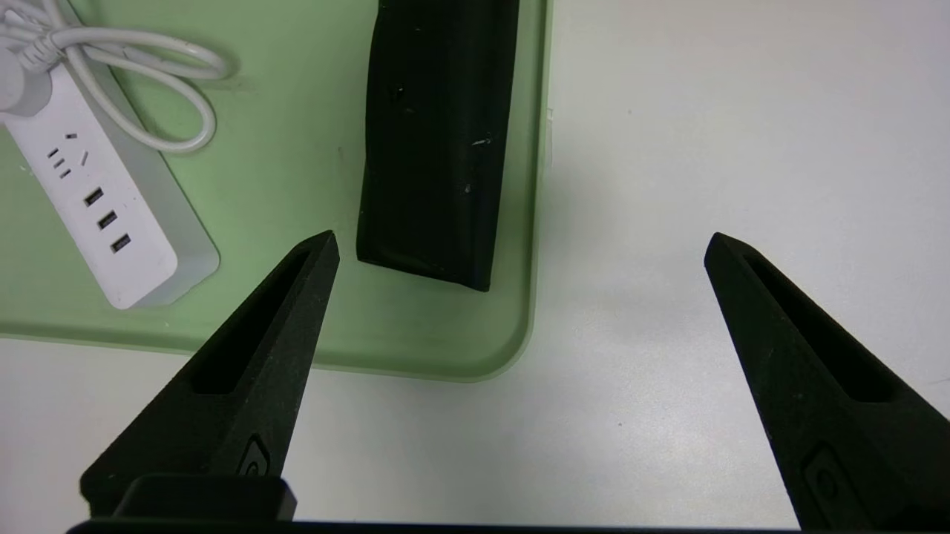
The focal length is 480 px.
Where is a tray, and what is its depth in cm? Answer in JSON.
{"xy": [444, 348], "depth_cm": 25.5}
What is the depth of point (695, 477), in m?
0.241
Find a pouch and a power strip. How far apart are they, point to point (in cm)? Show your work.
Pouch: pixel (438, 134), depth ≈ 21.1 cm
Power strip: pixel (96, 201), depth ≈ 24.5 cm
Offset across the image ≈ 18.0 cm
Depth offset = 24.5 - 21.1 = 3.4 cm
Total distance = √(offset across the image² + depth offset²) = √(18.0² + 3.4²) = 18.3 cm
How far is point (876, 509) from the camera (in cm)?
6.4
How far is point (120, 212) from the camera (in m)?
0.243
